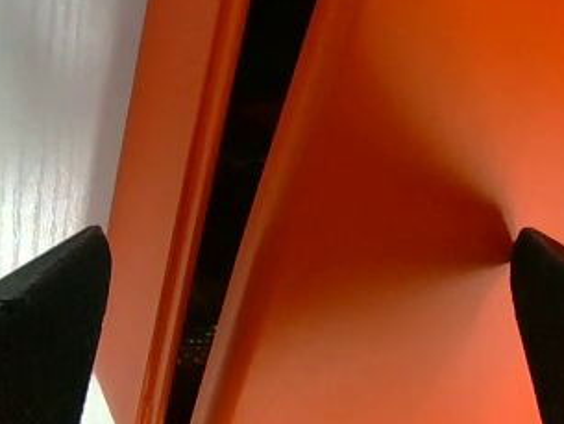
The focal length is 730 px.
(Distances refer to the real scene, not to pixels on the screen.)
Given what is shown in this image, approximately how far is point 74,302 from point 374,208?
5.7 cm

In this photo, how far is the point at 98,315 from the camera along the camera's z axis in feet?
0.48

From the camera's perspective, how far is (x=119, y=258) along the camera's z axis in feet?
0.64

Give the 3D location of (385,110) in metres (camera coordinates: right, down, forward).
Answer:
(0.019, -0.019, 0.131)

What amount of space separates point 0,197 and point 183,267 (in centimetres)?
6.9

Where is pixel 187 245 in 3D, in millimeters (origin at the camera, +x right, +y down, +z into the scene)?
(-20, 7, 156)

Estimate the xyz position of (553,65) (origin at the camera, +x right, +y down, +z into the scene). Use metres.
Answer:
(0.053, -0.028, 0.137)

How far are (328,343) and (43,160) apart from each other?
0.10 metres

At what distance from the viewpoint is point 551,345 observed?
0.12 meters

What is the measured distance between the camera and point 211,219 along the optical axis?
15.7 centimetres

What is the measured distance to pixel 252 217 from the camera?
0.14m

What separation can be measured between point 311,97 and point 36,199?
104mm

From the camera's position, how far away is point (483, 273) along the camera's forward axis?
0.488 feet

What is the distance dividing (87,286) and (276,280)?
1.39 inches

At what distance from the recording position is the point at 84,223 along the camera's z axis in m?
0.21

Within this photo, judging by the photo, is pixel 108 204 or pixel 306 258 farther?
pixel 108 204

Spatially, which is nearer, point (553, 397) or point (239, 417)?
point (553, 397)

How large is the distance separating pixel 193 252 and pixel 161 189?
0.02 meters

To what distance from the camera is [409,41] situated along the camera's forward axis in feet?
0.42

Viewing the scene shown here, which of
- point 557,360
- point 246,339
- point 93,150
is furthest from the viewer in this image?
point 93,150

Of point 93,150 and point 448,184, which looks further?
point 93,150

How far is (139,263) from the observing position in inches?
6.98

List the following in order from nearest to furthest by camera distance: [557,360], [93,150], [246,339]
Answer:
[557,360]
[246,339]
[93,150]
